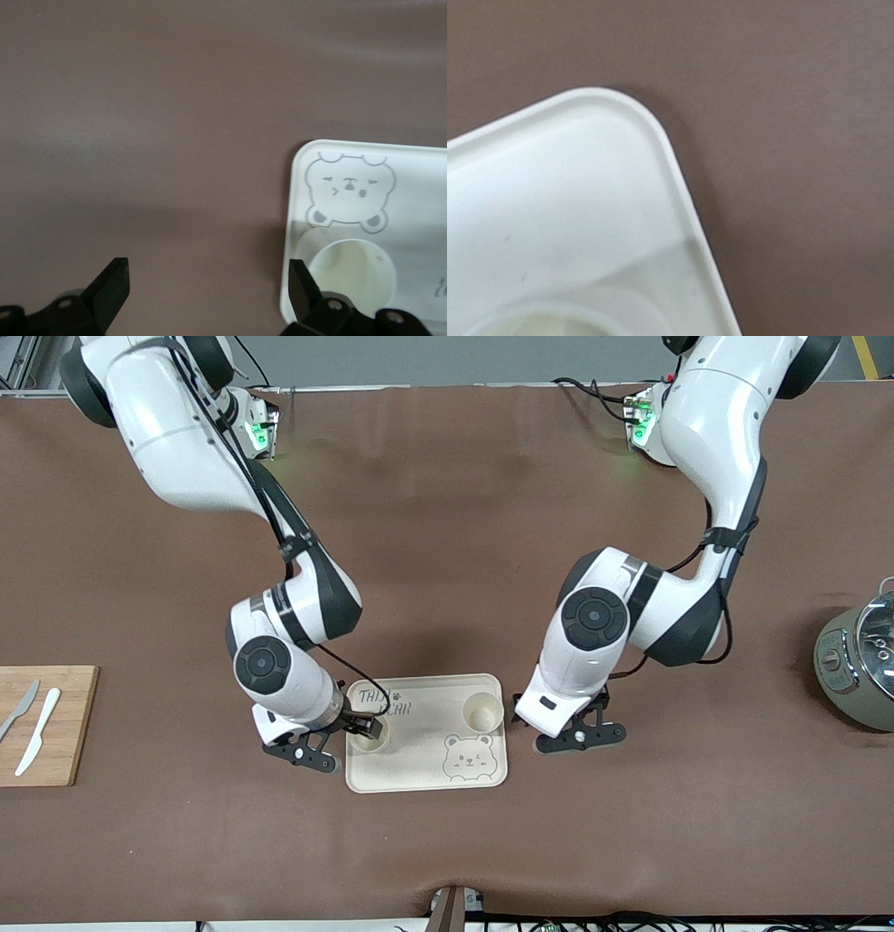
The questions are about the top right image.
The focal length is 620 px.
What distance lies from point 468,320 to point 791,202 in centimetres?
14.5

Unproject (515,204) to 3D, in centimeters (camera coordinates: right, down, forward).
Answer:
(-6.4, 1.6, 25.4)

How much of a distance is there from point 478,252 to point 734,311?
0.110 metres

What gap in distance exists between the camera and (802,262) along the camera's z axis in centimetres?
24.5

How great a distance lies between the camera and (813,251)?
9.60 inches

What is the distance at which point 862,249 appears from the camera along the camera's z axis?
24.1 cm

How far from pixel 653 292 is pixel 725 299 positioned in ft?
0.096

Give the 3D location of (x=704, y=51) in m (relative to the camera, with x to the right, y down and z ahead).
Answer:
(0.014, -0.045, 0.249)

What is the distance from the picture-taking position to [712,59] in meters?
0.249

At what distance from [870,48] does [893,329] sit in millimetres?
111

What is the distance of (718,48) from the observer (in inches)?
9.78

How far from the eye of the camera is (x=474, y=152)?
0.256m

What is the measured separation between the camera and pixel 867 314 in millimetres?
241

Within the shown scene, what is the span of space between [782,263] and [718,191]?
1.54 inches

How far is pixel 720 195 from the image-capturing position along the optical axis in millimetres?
249

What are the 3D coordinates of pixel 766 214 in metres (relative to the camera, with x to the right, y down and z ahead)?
(0.039, 0.019, 0.246)

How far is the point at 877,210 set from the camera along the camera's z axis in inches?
9.47
